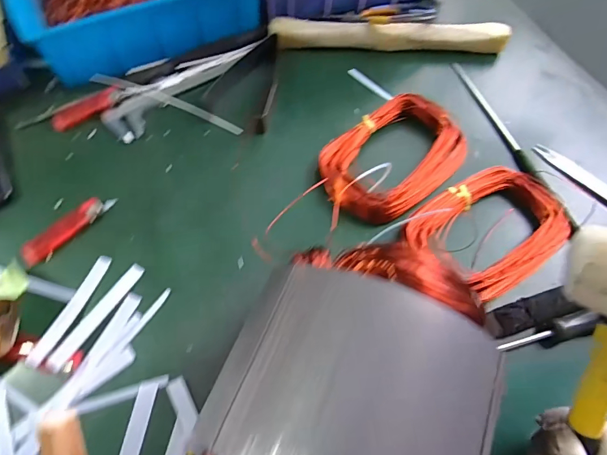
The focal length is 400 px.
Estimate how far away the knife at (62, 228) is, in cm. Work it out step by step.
Edge pixels: (24, 264), (115, 199)
True span parallel to the image plane ≈ 11.7 cm
Span in the image = √((115 − 24)² + (264 − 199)²) = 112 px
Depth = focal length × true span ÷ span in the image = 400 × 11.7 ÷ 112 = 41.8 cm
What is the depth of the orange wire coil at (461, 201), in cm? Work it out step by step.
Edge pixels: (468, 286), (556, 198)
True span parallel to the image plane ≈ 13.0 cm
Span in the image = √((556 − 468)² + (286 − 198)²) = 124 px
Depth = focal length × true span ÷ span in the image = 400 × 13.0 ÷ 124 = 41.9 cm
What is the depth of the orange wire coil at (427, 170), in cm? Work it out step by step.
Edge pixels: (332, 203), (448, 114)
True span parallel to the image plane ≈ 16.8 cm
Span in the image = √((448 − 332)² + (203 − 114)²) = 146 px
Depth = focal length × true span ÷ span in the image = 400 × 16.8 ÷ 146 = 46.0 cm
